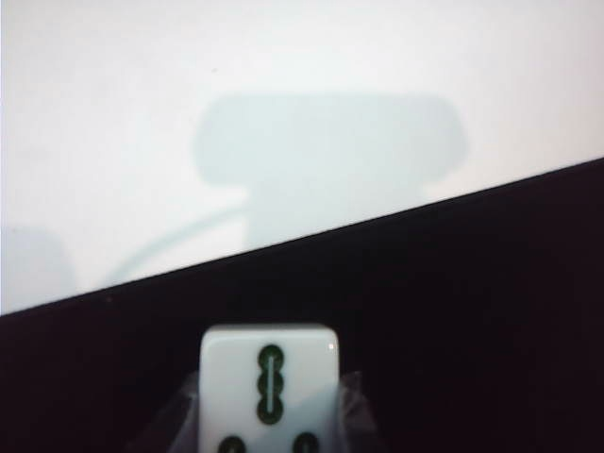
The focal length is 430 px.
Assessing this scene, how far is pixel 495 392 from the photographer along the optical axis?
13.1cm

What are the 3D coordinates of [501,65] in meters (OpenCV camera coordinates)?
(0.066, -0.056, 0.148)

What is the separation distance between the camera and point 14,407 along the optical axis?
0.378 ft

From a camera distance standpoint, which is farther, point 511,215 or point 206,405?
point 511,215

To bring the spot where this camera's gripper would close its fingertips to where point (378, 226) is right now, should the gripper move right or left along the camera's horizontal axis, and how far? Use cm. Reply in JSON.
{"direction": "right", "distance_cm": 3.1}

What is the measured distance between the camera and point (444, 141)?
0.467 ft

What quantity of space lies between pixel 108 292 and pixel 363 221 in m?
0.079

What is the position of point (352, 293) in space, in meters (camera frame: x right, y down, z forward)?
(0.013, 0.020, 0.130)

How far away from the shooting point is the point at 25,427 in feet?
0.377

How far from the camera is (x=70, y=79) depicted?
0.131m

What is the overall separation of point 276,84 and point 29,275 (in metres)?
0.093

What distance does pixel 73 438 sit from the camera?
4.56 inches

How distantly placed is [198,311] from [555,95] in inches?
5.45

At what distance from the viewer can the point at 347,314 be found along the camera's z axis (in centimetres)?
12.9

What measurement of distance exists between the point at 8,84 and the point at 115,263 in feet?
0.210

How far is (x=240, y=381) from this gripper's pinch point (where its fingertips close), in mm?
8

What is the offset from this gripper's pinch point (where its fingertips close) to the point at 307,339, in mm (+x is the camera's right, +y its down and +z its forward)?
(9, -11, 8)

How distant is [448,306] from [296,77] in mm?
87

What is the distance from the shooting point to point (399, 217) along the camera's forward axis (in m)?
0.137

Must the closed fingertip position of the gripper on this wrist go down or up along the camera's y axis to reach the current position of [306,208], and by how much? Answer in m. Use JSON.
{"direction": "up", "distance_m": 0.044}

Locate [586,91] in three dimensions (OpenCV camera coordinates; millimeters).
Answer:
(97, -48, 150)

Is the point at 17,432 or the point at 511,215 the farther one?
the point at 511,215

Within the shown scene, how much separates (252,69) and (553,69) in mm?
104

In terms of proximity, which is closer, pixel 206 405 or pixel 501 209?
pixel 206 405

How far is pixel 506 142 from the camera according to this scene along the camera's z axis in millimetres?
144
